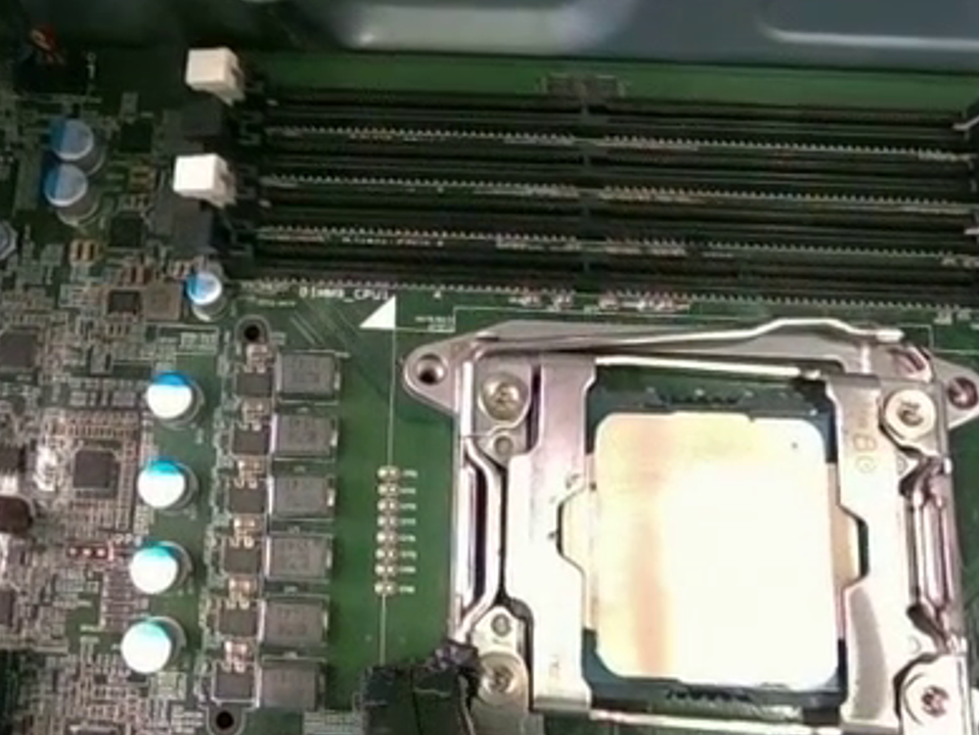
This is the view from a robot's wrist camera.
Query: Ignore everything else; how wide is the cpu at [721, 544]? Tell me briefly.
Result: Width-wise, the cpu at [721, 544] comes in at 4.4 centimetres.
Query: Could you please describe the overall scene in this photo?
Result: This is a close-up view of a green computer circuit board, with a shiny square component held in a metal frame on the right. Long dark slots run across the top, some with white end clips. The left side is filled with small electronic parts, including round ones with blue and silver tops.
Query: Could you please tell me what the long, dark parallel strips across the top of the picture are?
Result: Memory (RAM) slots
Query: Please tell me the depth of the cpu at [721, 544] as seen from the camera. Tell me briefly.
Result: From the lens, the cpu at [721, 544] is about 16.4 centimetres away.
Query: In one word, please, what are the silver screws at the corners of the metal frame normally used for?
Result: Fastening
